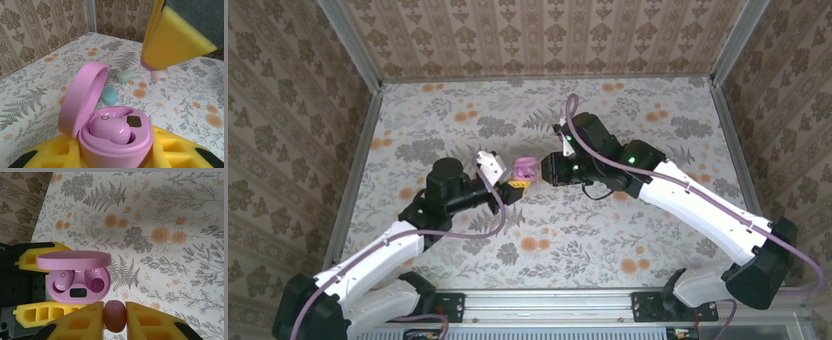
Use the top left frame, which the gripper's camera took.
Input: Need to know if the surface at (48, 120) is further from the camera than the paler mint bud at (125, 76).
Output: no
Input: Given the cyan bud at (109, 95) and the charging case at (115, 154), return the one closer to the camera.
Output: Going with the charging case.
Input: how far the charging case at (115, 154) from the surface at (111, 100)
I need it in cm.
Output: Best guess: 31.4 cm.
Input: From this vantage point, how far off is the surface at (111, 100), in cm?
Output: Its depth is about 36.9 cm.
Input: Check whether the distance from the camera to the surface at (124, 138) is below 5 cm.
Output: no
